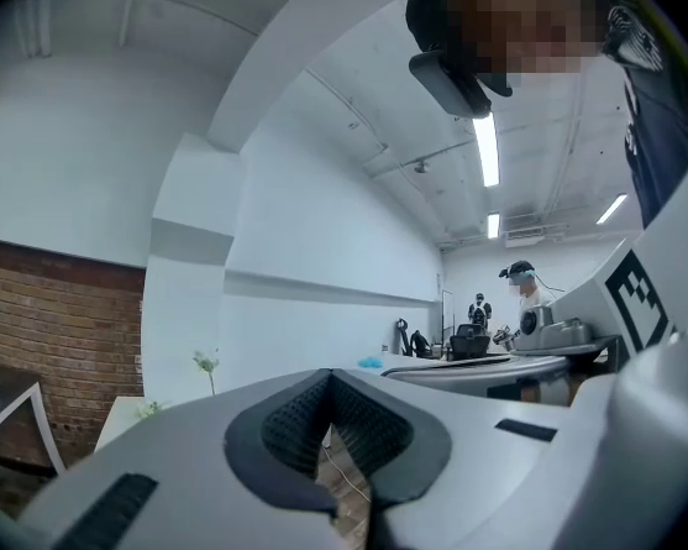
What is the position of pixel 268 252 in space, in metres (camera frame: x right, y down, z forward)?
(-0.492, -0.148, 1.153)

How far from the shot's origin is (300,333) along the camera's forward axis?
1.449 m

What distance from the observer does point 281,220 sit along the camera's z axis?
1255mm

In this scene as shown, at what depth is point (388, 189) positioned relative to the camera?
2710 millimetres

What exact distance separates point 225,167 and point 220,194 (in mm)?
171

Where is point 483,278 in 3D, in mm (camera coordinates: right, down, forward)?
(3560, 79, 4190)

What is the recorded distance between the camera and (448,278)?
15.211 ft

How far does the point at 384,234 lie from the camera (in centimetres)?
245.0

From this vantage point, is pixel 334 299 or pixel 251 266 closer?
pixel 251 266

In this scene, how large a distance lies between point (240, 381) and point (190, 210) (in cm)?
106.7

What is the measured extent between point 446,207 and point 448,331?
279.5 cm

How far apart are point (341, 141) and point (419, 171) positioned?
3.122 ft

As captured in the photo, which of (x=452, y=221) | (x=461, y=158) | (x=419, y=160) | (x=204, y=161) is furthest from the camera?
(x=452, y=221)

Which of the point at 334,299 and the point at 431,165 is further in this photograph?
the point at 431,165

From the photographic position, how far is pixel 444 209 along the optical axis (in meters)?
3.466

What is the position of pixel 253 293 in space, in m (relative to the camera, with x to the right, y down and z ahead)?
(-0.623, 0.128, 1.193)

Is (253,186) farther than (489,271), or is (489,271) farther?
(489,271)

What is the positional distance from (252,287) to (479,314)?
4.442 m

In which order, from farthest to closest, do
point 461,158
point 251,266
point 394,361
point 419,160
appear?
point 461,158
point 419,160
point 394,361
point 251,266

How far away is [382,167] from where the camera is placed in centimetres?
221.7

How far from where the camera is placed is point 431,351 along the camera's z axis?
2420mm

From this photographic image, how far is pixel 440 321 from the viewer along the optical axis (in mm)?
4111

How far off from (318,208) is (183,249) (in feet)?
3.612
